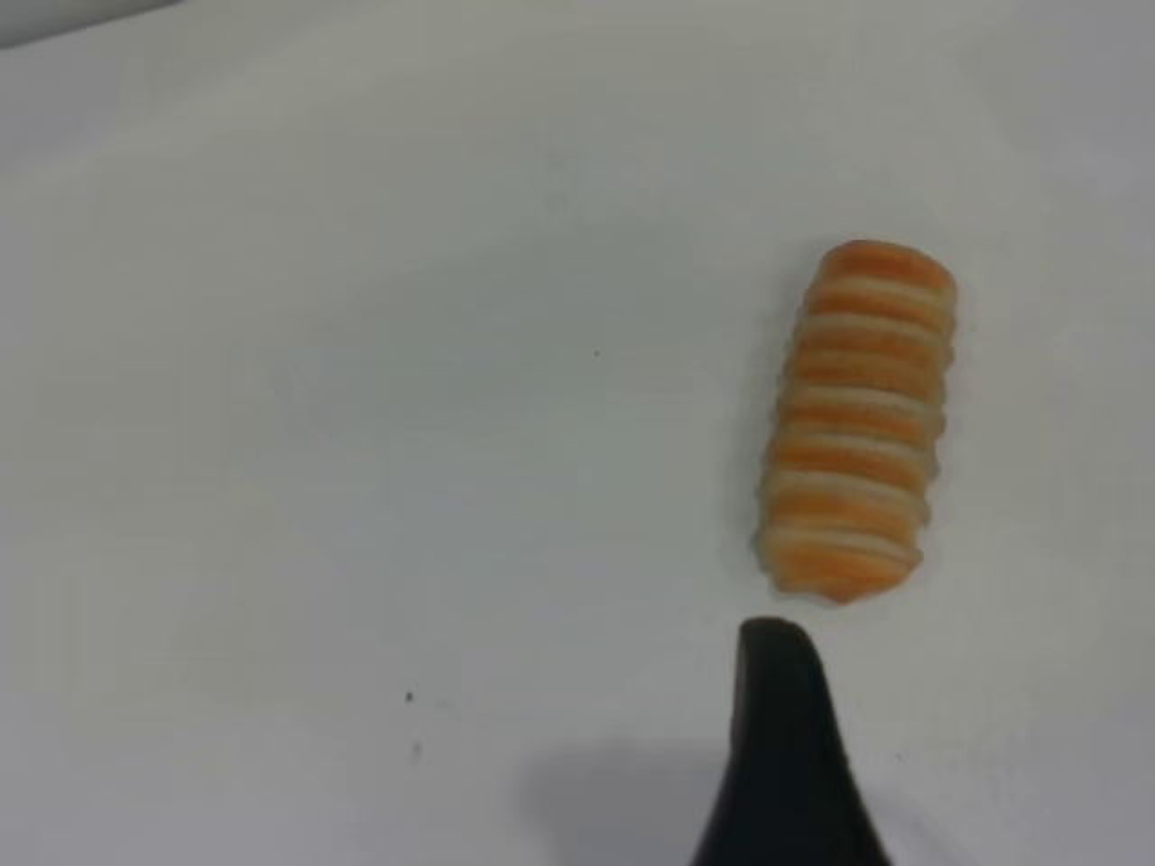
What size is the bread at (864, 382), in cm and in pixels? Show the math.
True size ≈ 14.7 cm
Edge pixels: (828, 600), (887, 244)
Size in pixels = √((887 − 828)² + (600 − 244)²) = 361 px
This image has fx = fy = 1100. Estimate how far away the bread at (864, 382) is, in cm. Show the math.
Depth = focal length × true size / size in pixels = 1100 × 14.7 / 361 = 44.8 cm
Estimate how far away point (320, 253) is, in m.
0.52
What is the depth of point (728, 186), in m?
0.51
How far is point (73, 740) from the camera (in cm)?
45.5
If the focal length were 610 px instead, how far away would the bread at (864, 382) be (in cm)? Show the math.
Depth = focal length × true size / size in pixels = 610 × 14.7 / 361 = 24.8 cm
